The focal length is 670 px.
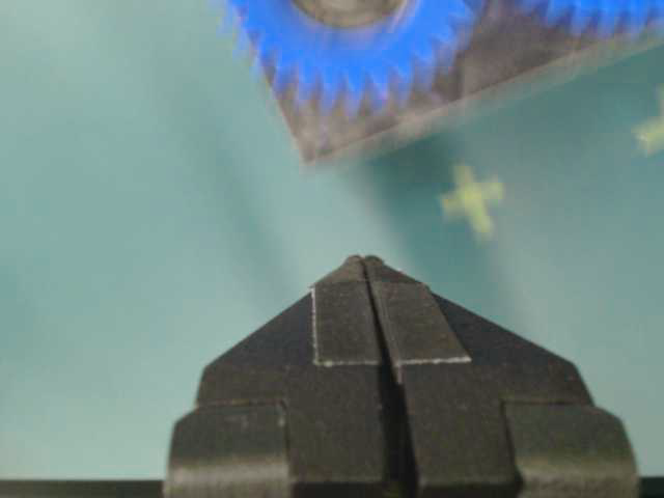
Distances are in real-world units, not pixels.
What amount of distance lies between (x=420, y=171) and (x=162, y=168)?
0.099m

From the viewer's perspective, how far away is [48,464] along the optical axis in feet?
1.067

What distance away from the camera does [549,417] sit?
0.272 ft

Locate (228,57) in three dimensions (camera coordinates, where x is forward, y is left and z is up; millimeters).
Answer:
(240, 35, 72)

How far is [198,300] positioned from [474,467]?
214 millimetres

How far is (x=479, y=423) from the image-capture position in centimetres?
8.3

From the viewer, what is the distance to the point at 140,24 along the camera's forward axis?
0.240 metres

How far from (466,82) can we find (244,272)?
11.6cm

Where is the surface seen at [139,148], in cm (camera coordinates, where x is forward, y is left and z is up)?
(25.9, 7.2, 4.2)

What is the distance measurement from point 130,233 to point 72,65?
2.66 inches

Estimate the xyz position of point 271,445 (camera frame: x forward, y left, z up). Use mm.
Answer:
(79, 7, -22)

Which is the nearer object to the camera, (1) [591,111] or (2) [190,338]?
(1) [591,111]

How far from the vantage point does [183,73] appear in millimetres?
245

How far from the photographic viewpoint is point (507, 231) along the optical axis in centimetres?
24.8

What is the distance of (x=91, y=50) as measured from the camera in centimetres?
24.7

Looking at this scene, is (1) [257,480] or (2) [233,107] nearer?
(1) [257,480]

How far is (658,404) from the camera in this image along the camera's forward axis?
10.40 inches

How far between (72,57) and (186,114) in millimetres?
47

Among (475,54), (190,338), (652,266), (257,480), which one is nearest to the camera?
(257,480)

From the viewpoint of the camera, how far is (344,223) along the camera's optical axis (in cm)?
25.7

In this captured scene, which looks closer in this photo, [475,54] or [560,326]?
[475,54]

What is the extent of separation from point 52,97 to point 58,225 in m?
0.053

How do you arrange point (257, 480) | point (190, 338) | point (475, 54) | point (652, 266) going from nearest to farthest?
point (257, 480) → point (475, 54) → point (652, 266) → point (190, 338)
